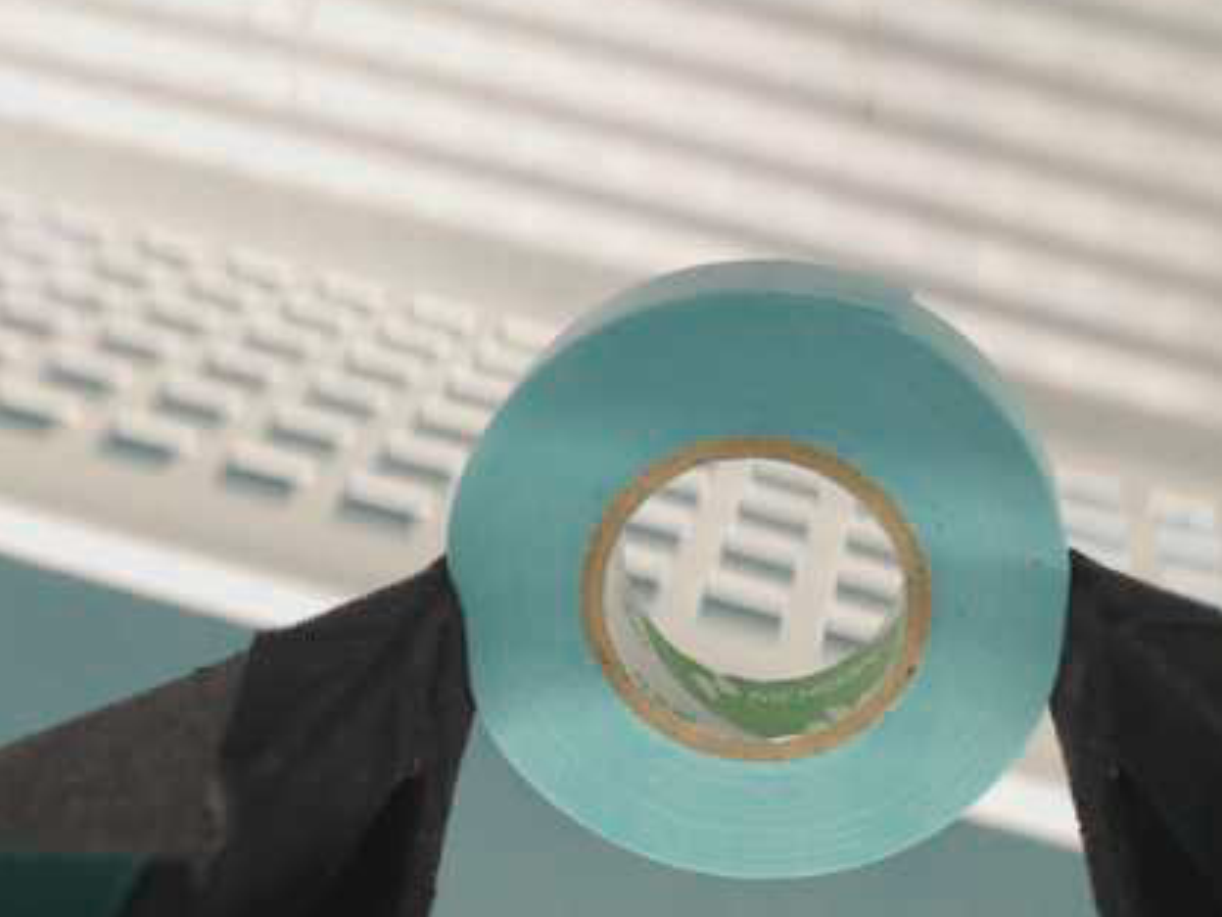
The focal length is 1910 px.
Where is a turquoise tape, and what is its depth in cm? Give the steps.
Location: (759, 377)
Edge pixels: (700, 268), (821, 874)
Span in the image = sqrt((821 - 700)**2 + (874 - 268)**2) = 618 px
Real span ~ 5.3 cm
Distance from the camera = focal length * real span / span in the image = 1910 * 5.3 / 618 = 16.4 cm
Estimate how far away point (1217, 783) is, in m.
0.114
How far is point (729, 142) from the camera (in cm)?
31.9
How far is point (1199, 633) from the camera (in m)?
0.130
